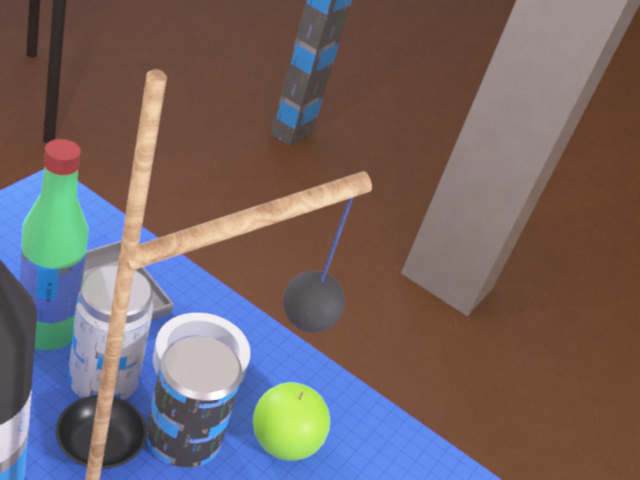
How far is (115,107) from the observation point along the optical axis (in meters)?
2.399

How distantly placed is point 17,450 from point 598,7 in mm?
1319

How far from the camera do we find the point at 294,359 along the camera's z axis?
100.8 centimetres

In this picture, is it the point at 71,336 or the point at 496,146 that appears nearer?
the point at 71,336

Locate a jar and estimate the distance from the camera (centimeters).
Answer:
(96, 332), 83.0 centimeters

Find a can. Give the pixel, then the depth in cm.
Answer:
(192,401), 80.2 cm

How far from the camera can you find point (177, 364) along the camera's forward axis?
32.21 inches

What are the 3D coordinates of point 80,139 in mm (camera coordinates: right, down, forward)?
(-586, -246, 2263)

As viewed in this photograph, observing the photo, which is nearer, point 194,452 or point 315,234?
point 194,452

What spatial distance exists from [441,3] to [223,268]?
1765 mm

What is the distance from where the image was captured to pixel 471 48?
3.178 m

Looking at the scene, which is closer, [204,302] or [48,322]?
[48,322]

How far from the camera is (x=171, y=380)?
805mm

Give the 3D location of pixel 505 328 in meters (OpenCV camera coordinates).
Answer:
(0.428, 0.204, 2.134)

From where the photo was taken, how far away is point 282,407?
86.9cm

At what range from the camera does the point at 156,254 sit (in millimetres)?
551

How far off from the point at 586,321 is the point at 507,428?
1.494 feet

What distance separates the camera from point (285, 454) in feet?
2.865

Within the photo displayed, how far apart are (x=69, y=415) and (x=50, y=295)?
0.115 metres
